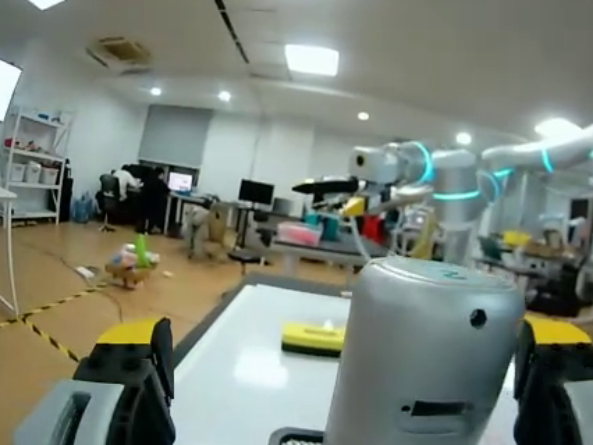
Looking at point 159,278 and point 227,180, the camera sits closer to point 159,278.
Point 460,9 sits 5 ft from the camera.
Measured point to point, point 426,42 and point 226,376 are 10 ft apart.
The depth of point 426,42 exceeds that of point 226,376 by 6 ft.
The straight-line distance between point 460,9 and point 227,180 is 14 ft.
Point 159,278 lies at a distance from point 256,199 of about 7 ft.
